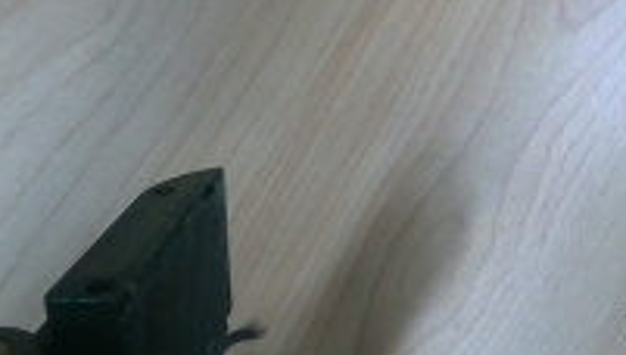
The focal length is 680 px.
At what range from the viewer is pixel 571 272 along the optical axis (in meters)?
0.157

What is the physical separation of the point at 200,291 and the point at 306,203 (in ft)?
0.224

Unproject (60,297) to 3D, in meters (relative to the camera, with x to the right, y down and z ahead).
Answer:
(-0.025, 0.012, 0.070)

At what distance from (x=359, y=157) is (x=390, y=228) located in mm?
18

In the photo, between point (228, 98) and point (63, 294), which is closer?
point (63, 294)

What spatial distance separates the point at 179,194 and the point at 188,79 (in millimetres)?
69

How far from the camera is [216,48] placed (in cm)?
16.0

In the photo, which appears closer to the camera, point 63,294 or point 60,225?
point 63,294

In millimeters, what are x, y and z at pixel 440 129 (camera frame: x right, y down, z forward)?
(30, -11, 158)

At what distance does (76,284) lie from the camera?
73 millimetres

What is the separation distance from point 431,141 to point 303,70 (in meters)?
0.034

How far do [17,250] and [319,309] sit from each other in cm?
7.0

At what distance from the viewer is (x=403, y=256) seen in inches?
6.18

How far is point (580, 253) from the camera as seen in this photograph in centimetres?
15.7

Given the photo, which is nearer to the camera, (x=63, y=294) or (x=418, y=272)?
(x=63, y=294)

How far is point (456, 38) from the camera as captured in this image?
15.8cm

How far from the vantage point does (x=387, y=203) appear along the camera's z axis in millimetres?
158

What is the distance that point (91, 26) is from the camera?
0.526ft

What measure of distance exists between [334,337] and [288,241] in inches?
0.98

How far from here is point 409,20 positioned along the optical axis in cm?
15.9

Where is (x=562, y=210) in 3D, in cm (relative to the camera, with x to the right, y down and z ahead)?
(6.0, 0.8, 15.6)
